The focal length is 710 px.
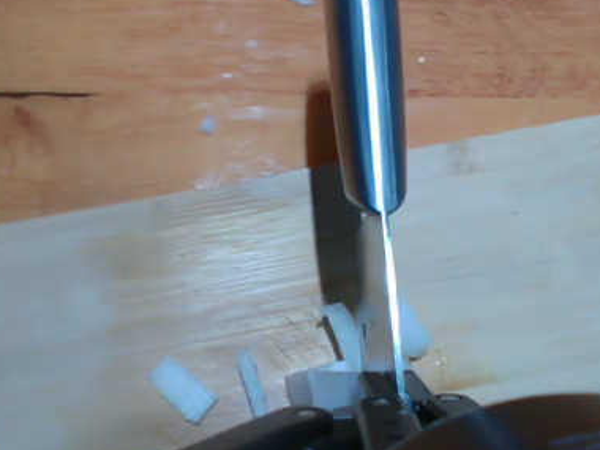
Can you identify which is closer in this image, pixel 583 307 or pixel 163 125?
pixel 583 307

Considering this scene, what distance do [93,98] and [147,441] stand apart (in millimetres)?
171

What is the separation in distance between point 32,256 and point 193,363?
0.290 ft

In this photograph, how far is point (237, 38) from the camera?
14.55 inches

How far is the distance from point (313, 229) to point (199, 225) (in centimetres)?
5.2

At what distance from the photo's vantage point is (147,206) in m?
0.33

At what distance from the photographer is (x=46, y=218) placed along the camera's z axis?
1.062 feet

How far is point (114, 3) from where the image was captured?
0.37m

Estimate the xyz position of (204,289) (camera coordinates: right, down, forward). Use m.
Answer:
(-0.043, 0.029, 0.319)

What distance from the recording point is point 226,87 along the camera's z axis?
0.36m

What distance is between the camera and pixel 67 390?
30.6cm

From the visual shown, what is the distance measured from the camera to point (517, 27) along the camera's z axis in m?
0.38

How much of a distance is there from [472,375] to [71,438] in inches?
6.88

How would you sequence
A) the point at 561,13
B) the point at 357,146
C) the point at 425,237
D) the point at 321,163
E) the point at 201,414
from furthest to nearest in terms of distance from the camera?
the point at 561,13
the point at 321,163
the point at 425,237
the point at 201,414
the point at 357,146

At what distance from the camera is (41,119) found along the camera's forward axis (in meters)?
0.35

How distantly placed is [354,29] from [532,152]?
16.9 centimetres

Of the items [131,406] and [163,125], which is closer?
[131,406]

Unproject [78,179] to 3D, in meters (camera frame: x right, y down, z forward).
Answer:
(-0.110, -0.023, 0.348)

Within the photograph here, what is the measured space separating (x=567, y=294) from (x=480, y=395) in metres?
0.06

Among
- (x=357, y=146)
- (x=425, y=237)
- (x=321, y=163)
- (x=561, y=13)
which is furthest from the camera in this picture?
(x=561, y=13)

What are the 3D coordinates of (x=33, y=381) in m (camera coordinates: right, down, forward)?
(-0.116, 0.068, 0.307)

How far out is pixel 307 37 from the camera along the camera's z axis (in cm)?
37.1

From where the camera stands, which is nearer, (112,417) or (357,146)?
(357,146)
